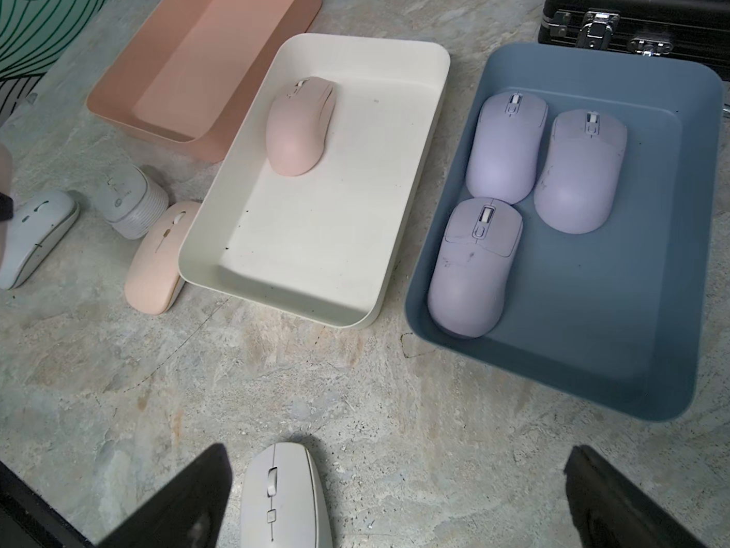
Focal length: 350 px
1. Turning the picture 90 degrees anticlockwise into portrait, which half would hold the blue rectangular plastic tray located at (596, 330), the bottom or top?
top
2. Pushing the black case located at (727, 16) leftward: does that bring it nearer the image centre?
yes
3. Looking at a transparency of this image from the side where it reads correctly, is the blue rectangular plastic tray located at (596, 330) to the right or left?
right
